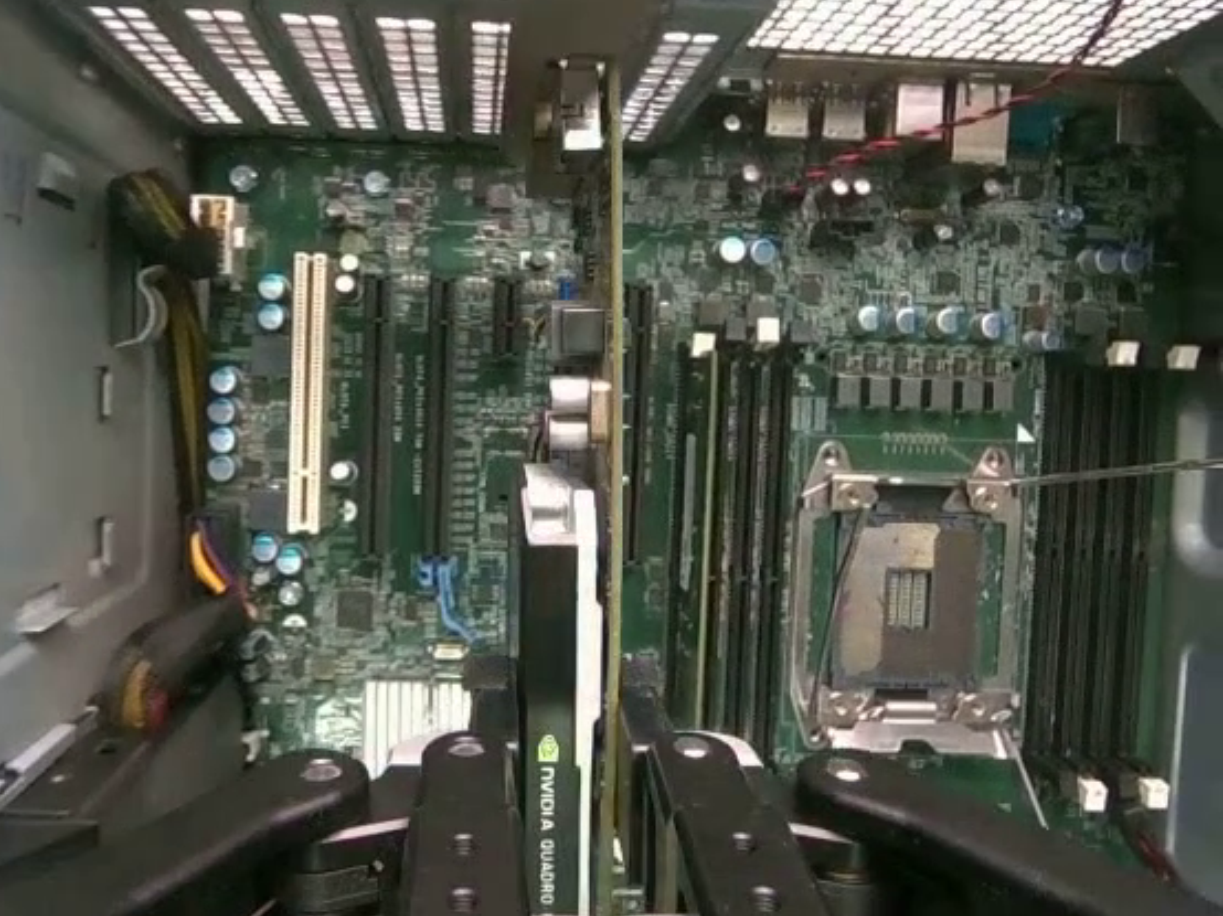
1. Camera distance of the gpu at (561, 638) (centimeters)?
13.1cm.
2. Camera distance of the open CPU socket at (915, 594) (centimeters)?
29.0cm.
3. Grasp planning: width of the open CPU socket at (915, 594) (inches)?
It's about 3.1in across.
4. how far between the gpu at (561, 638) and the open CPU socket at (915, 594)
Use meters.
About 0.205m apart.
